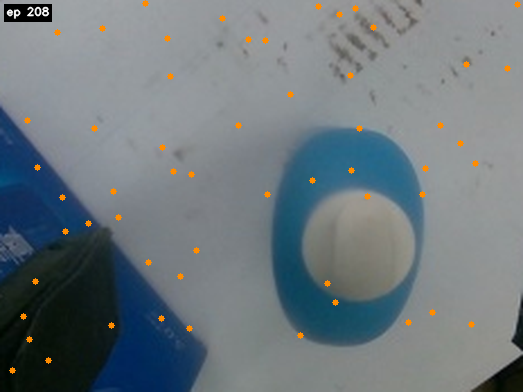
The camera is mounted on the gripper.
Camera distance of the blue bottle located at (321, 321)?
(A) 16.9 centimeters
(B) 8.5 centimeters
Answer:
A
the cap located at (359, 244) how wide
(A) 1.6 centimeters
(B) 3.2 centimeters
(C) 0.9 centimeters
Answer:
B
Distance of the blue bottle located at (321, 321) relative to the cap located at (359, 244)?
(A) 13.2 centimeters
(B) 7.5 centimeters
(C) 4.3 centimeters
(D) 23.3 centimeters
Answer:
C
